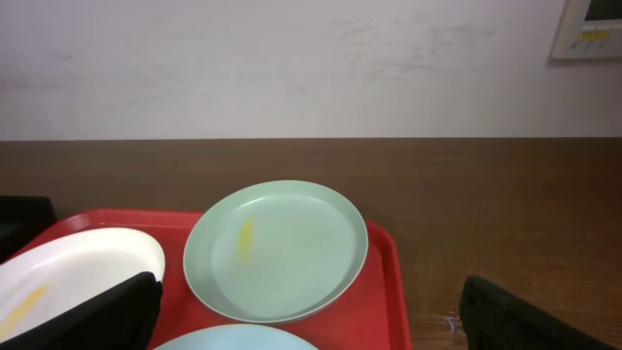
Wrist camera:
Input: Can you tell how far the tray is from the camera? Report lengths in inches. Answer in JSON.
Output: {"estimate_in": 10.7}
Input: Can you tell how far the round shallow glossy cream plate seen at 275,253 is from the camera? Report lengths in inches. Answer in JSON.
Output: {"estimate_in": 13.3}
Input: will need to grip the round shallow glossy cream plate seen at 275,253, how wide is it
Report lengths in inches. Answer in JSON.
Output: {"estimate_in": 7.3}
